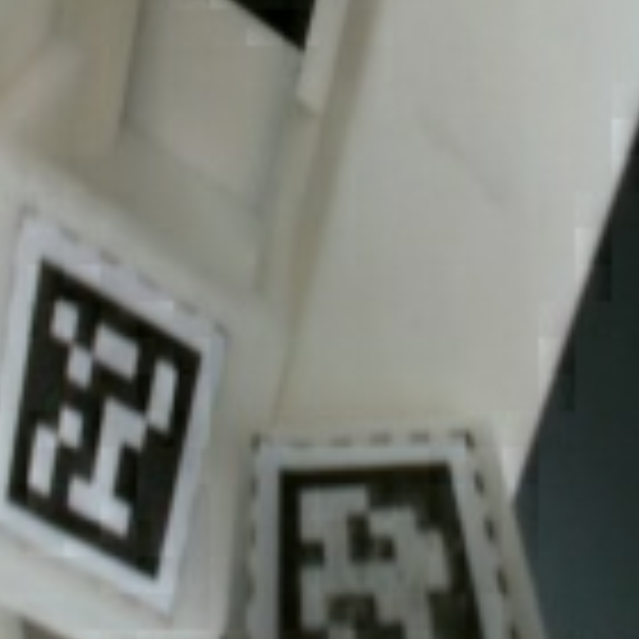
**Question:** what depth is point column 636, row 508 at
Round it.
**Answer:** 0.21 meters.

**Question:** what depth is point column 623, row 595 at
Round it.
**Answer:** 0.21 meters.

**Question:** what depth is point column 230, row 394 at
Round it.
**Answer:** 0.10 meters.

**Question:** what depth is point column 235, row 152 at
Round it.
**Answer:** 0.18 meters.

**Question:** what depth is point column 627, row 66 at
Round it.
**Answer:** 0.08 meters.

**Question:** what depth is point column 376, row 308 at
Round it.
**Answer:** 0.09 meters.

